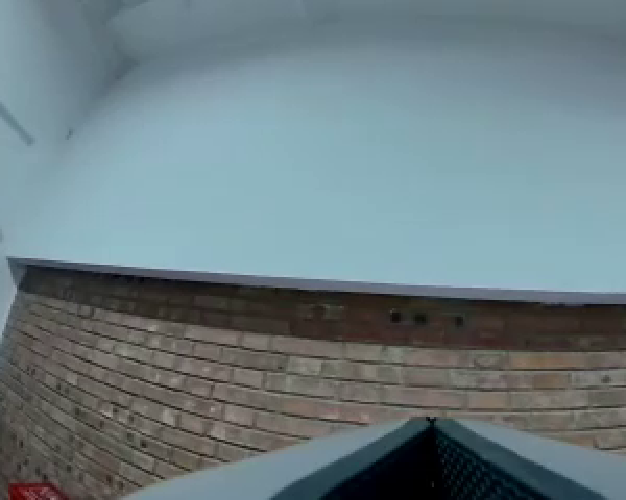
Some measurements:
Find the real distance, not the image one, between the spot at [524, 5] and the spot at [349, 105]. Give it in meters. Round it. Number only.
Answer: 1.3
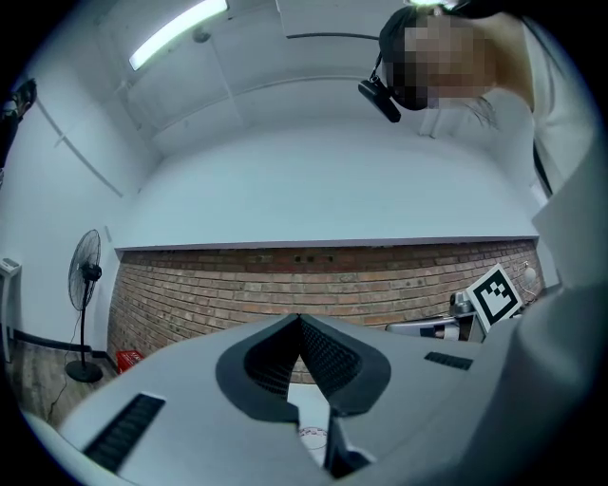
Find the real distance, not the image one, between the spot at [247, 253] and the spot at [347, 363]. Give it in meters. Round it. Number only.
Answer: 1.0
